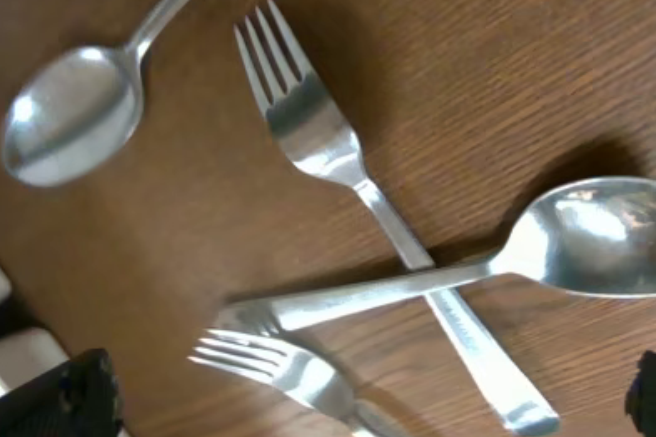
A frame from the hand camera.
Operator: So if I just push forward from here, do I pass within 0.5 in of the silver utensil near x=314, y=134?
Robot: Nope
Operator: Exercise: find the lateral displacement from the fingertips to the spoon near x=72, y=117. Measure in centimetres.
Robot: Left by 12 cm
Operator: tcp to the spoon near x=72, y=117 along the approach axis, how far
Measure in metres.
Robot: 0.12 m
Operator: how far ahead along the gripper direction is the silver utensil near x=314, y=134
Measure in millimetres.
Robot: 97 mm
